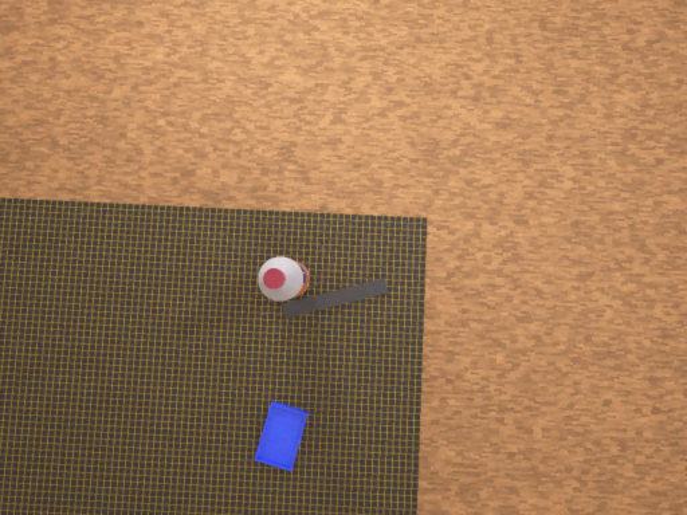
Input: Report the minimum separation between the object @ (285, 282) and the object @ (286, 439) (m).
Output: 0.19 m
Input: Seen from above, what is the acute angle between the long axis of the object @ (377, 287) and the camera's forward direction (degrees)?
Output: 76°
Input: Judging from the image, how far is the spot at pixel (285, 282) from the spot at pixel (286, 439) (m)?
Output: 0.33 m
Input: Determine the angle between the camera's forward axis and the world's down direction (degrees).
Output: 4°
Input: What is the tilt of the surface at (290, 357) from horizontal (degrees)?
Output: 0°
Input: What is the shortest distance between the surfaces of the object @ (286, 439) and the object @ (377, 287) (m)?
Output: 0.15 m
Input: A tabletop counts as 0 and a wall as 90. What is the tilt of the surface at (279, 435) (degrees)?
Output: 0°
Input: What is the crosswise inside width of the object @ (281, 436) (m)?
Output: 0.06 m
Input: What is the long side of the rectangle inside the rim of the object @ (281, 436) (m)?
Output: 0.10 m
